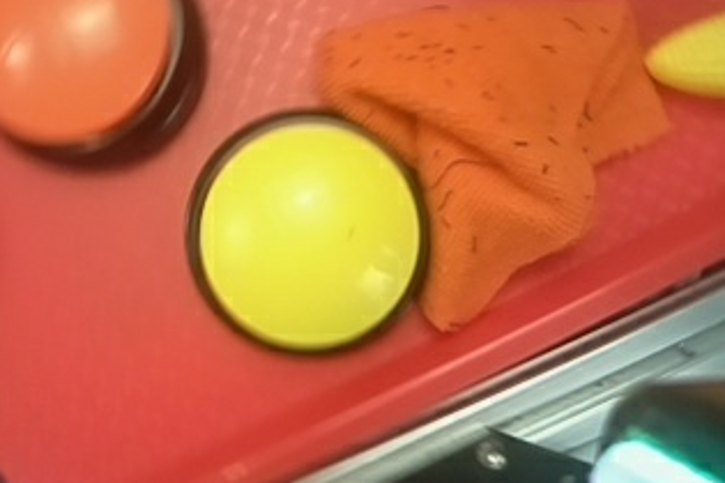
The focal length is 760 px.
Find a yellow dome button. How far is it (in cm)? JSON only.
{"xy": [307, 235], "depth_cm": 23.9}
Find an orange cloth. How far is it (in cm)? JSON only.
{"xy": [502, 102], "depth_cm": 23.6}
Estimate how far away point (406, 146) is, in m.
0.25
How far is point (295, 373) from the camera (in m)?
0.27
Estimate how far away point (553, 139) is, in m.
0.24
